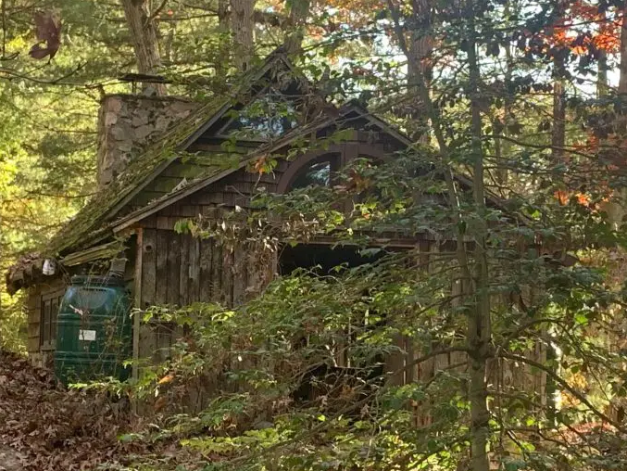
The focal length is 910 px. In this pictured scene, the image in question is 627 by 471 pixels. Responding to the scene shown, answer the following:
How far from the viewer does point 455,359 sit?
41.2 feet

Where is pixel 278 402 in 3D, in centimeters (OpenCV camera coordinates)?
(-26, 124, 679)

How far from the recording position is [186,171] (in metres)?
14.8

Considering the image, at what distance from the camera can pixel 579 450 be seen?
230 inches

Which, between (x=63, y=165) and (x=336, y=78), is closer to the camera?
(x=336, y=78)

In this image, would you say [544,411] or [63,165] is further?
[63,165]

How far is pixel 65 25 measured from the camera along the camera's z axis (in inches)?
853

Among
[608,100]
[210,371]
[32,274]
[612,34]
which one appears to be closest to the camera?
[608,100]

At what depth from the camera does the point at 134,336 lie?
43.2ft

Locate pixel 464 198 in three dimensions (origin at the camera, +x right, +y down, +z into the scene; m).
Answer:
(1.10, -0.27, 6.57)

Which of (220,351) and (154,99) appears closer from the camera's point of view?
(220,351)

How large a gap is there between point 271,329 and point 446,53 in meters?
2.11

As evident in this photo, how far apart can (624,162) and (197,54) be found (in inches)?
698

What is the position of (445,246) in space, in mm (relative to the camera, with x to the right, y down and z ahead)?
(1869, 151, 12869)

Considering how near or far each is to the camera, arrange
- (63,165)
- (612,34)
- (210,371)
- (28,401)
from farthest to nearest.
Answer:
(63,165), (28,401), (612,34), (210,371)

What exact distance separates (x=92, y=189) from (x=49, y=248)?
10.9 m

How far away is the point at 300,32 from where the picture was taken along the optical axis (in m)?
6.44

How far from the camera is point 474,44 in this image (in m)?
5.75

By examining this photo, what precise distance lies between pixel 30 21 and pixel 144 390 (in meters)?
16.6

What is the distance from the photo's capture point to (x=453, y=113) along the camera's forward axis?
599 centimetres

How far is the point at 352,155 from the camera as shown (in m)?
13.6

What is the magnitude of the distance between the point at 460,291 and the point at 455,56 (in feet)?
6.00

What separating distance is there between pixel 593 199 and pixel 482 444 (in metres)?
1.71
